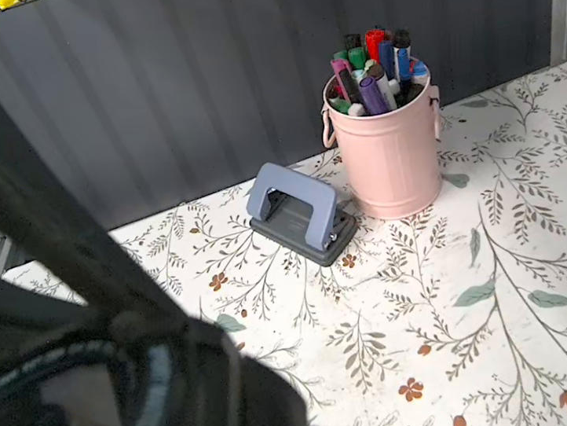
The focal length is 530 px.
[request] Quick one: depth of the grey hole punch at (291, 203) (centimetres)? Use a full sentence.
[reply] In camera coordinates, the grey hole punch at (291, 203) has a depth of 53.3 centimetres.
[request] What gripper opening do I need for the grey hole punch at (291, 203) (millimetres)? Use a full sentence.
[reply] The breadth of the grey hole punch at (291, 203) is about 68 millimetres.
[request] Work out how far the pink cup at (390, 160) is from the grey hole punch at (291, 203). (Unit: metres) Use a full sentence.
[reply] The vector from the pink cup at (390, 160) to the grey hole punch at (291, 203) has a length of 0.121 metres.
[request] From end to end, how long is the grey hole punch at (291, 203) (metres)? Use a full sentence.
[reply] The true length of the grey hole punch at (291, 203), not its pixel size, is 0.111 metres.
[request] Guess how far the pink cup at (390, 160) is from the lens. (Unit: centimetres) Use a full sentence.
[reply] The pink cup at (390, 160) has a depth from the camera of 46.3 centimetres.
